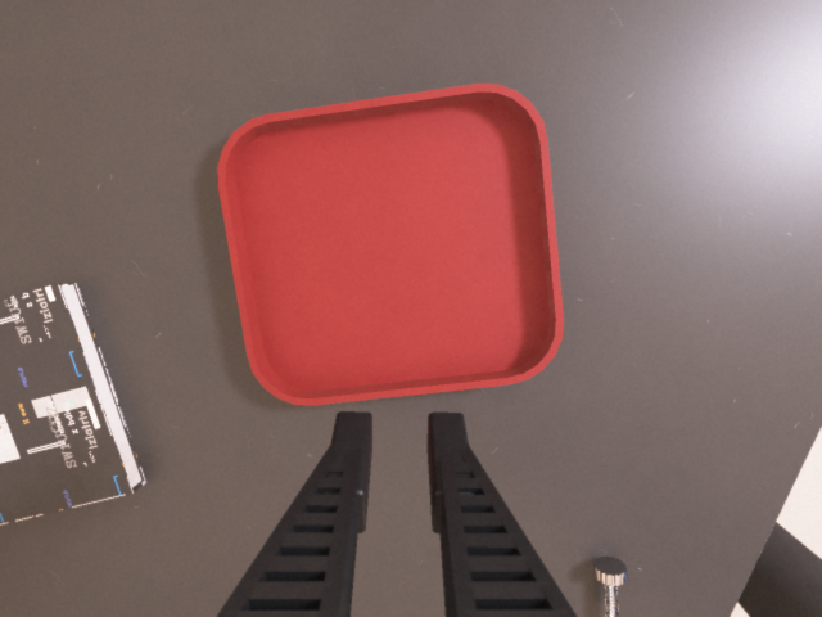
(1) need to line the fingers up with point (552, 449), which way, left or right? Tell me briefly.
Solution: Relative to my fingers, point (552, 449) is on my right.
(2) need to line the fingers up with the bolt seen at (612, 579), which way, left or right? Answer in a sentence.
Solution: Relative to my fingers, the bolt seen at (612, 579) is on my right.
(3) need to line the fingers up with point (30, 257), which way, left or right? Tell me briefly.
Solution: Relative to my fingers, point (30, 257) is on my left.
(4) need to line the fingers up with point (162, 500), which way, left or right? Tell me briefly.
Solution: Relative to my fingers, point (162, 500) is on my left.
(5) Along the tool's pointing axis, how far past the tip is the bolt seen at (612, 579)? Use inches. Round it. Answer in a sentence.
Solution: Along where the gripper points, the separation between its tips and the bolt seen at (612, 579) is 3 in.
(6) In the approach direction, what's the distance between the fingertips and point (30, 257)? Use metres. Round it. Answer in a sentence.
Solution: Projected onto the approach axis, the distance from the fingertips to point (30, 257) comes to 0.18 m.
